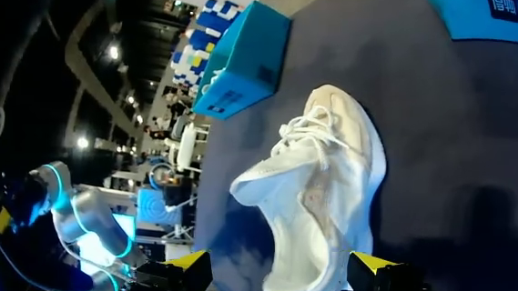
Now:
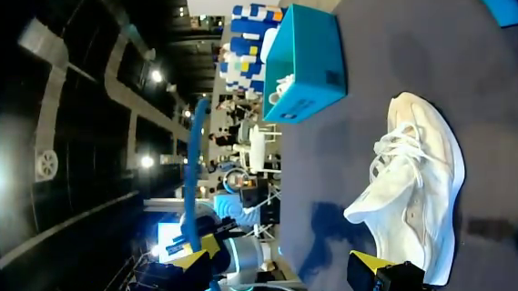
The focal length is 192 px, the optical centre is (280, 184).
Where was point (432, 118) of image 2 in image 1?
[352, 109]
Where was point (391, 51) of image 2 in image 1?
[329, 53]
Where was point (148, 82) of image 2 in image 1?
[104, 56]
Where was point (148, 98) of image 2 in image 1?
[99, 74]
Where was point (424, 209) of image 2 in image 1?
[328, 195]
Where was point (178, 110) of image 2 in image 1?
[123, 94]
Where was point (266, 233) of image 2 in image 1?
[186, 235]
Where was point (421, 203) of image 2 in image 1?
[325, 188]
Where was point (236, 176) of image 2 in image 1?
[162, 172]
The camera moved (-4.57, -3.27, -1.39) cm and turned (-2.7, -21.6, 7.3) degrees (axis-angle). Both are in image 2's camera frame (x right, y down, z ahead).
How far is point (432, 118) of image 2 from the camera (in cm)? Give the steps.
Match in image 1: (352, 109)
Lens distortion: too large to triangulate
Depth by eye ≈ 17.3 cm
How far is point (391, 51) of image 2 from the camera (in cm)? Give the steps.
Match in image 1: (329, 53)
Lens distortion: too large to triangulate
Depth by eye ≈ 25.6 cm
